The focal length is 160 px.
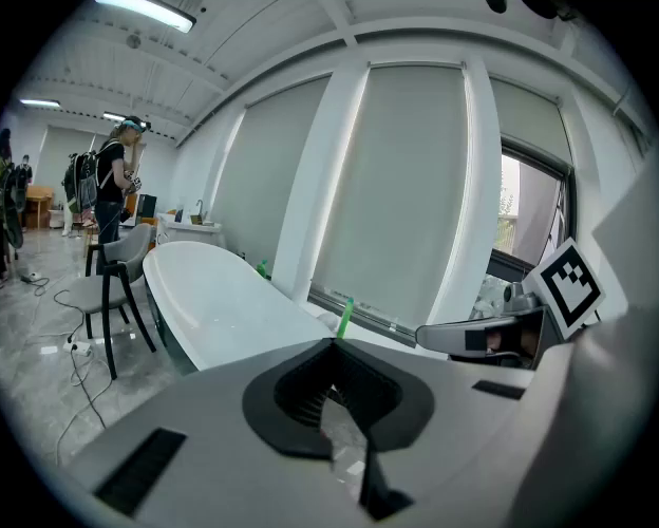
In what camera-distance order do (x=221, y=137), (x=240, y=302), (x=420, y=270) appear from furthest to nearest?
(x=221, y=137) → (x=240, y=302) → (x=420, y=270)

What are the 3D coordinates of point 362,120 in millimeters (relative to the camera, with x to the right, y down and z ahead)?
(235, -1006, 883)

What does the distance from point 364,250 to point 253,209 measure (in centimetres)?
108.9

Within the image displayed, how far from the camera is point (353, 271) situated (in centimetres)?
94.6

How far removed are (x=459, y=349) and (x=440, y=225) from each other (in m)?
0.83

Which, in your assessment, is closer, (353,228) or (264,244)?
(353,228)

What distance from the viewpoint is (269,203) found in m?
1.26

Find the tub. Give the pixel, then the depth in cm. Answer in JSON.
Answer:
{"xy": [222, 301], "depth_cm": 102.6}

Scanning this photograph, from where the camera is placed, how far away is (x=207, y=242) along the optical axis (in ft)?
4.09

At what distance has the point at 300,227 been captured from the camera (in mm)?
912

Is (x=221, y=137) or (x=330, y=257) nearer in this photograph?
(x=330, y=257)

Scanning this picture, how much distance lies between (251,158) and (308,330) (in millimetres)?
1716

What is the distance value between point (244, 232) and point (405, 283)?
141.7 cm

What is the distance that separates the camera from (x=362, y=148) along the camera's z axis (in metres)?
0.90

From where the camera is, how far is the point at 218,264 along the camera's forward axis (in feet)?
3.44

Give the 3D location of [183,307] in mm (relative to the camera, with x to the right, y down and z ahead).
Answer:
(-966, 293, 817)

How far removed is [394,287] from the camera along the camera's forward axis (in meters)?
0.85

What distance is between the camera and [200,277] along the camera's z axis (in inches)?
37.39
